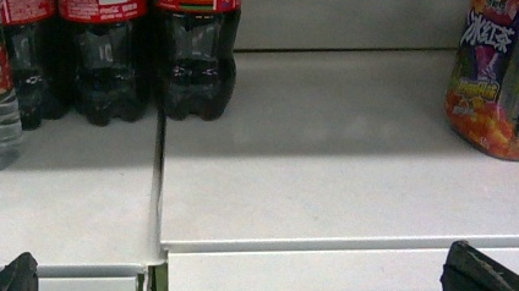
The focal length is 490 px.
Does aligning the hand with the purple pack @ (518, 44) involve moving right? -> Yes.
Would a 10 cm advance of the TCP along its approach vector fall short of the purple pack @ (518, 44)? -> Yes.
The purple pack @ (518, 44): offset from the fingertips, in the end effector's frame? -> Right by 22.3 cm, down by 3.7 cm, forward by 27.2 cm.
